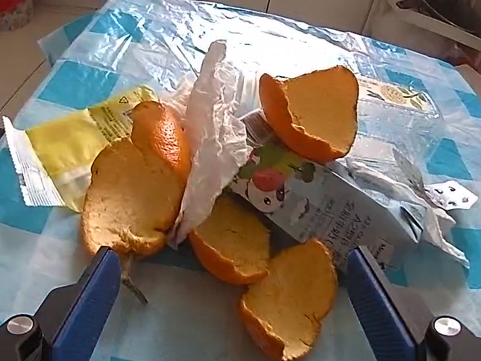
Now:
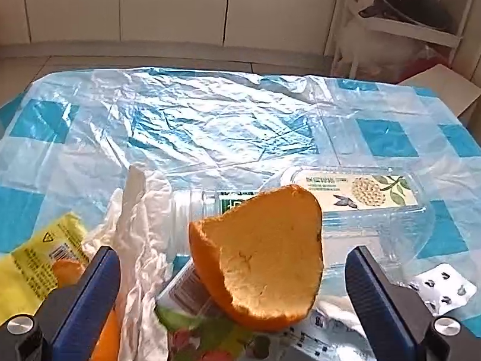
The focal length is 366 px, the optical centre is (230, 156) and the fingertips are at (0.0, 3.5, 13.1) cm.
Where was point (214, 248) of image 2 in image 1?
[282, 85]
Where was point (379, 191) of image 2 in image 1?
[402, 97]
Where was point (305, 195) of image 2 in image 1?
[348, 73]
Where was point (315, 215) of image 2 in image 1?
[354, 91]
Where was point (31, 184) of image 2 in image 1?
[108, 66]
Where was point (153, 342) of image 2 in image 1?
[233, 132]
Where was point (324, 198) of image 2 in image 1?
[360, 86]
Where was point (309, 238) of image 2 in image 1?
[348, 106]
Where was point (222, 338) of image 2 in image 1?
[276, 161]
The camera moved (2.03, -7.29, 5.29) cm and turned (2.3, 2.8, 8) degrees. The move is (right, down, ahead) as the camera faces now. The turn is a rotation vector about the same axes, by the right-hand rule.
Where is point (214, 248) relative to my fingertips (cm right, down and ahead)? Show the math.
Same point in image 1: (282, 85)
Lens distortion: small
Corrected for the turn = (282, 85) rotated by (-2.3, -2.8, -8) degrees = (254, 95)
Parallax in y = 95 - 248 = -153 px
Pixels from centre = 95 - 156 = -61 px
Depth = (focal length * move down - pixels from centre * move ahead) / parallax = (366 * (-7.29) - (-61) * 5.29) / (-153) = (-2668.14 - (-322.69)) / (-153) = -2345.45 / (-153) = 15.3 cm
Right of the camera = (x - centre x) * depth / focal length = (214 - 230) * 15.3 / 366 = -0.7 cm
Down from the camera = (y - centre y) * depth / focal length = (248 - 156) * 15.3 / 366 = 3.8 cm
Offset = (right, down, depth) - fingertips = (-0.7, 3.8, 15.3) - (0.0, 3.5, 13.1) = (-0.7, 0.3, 2.2) cm
If I closed now, would that point be between the fingertips? no
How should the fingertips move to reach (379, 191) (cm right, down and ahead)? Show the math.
Same point in image 1: (402, 97)
Lens distortion: too large to triangulate
Depth: about 21.0 cm
Right of the camera: about 9.1 cm
Down from the camera: about 2.1 cm
Offset = (right, down, depth) - fingertips = (9.1, 2.1, 21.0) - (0.0, 3.5, 13.1) = (9.1, -1.4, 7.9) cm
If I closed now, would that point be between the fingertips? no
